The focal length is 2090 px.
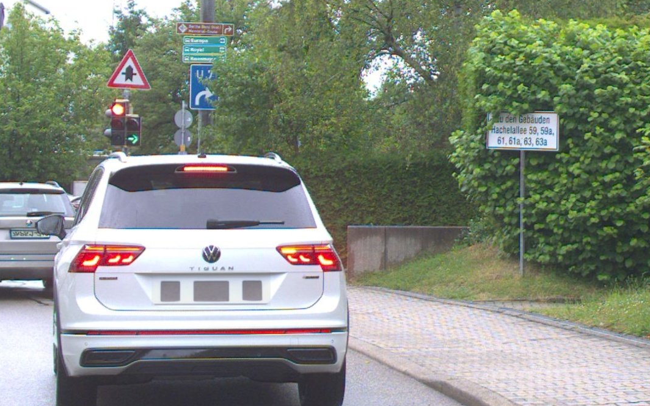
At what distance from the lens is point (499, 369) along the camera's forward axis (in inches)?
640

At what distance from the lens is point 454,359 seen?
1722cm

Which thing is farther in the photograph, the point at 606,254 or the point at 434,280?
the point at 434,280

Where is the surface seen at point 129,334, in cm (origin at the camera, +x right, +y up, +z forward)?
(-113, -75, 1219)

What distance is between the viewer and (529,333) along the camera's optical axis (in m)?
19.5

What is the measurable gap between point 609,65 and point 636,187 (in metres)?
1.46

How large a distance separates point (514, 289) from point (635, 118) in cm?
240

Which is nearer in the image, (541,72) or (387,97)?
(541,72)

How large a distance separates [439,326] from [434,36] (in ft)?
45.2

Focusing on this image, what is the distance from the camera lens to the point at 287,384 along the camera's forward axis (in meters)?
12.4

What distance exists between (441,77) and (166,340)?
21.4m

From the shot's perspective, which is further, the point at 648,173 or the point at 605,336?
the point at 648,173

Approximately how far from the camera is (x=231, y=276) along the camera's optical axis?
12.3 metres

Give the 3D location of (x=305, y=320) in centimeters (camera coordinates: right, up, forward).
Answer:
(-12, -69, 1237)

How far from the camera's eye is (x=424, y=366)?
54.7ft

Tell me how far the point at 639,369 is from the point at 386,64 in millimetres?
18161

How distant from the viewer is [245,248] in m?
12.3

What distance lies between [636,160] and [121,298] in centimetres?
1227

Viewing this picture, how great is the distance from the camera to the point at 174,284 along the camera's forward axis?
1227 centimetres

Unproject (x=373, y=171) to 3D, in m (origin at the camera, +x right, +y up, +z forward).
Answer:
(0.76, 0.49, 33.04)

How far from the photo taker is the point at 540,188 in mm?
24400

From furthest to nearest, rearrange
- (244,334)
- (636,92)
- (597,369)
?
(636,92) > (597,369) > (244,334)

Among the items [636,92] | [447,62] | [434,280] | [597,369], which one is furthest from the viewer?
[447,62]
